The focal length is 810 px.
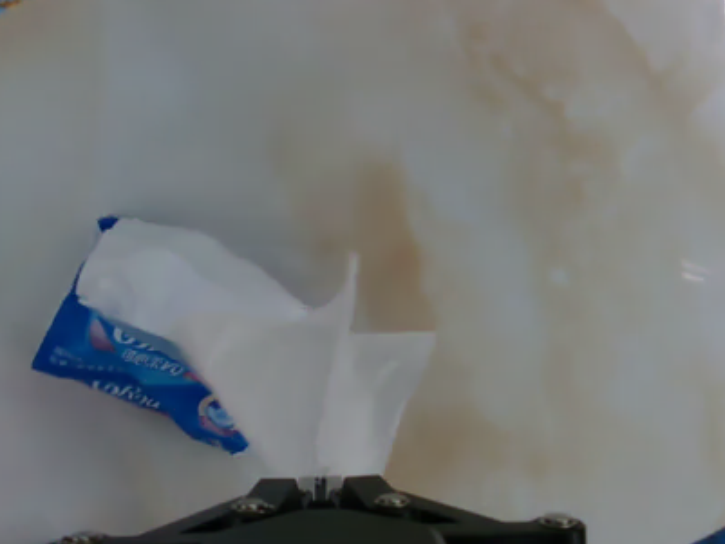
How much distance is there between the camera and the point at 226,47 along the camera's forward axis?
19.13 inches

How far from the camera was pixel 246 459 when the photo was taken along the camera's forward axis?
1.702 feet

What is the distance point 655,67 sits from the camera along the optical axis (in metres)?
0.517

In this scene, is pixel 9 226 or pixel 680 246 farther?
pixel 680 246

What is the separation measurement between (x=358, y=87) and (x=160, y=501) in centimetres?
28.8

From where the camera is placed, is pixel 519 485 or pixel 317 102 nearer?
pixel 317 102

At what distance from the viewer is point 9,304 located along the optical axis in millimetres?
489

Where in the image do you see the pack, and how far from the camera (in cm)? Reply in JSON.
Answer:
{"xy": [127, 365], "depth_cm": 44.4}

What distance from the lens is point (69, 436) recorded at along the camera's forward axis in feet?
1.652

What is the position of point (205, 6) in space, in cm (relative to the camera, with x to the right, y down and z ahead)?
(-9.3, -15.7, 48.2)

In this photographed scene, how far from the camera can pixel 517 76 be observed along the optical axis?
0.508m

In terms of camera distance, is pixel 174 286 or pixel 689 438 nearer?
pixel 174 286

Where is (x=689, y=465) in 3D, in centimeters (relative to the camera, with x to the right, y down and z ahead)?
(21.8, 12.9, 55.5)

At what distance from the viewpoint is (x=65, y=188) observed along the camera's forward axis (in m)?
0.485

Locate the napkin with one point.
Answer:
[338, 389]

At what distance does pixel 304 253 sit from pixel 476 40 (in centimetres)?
16.7

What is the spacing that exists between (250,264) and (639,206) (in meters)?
0.248

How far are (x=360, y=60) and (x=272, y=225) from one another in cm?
11.3

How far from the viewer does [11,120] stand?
1.563 feet
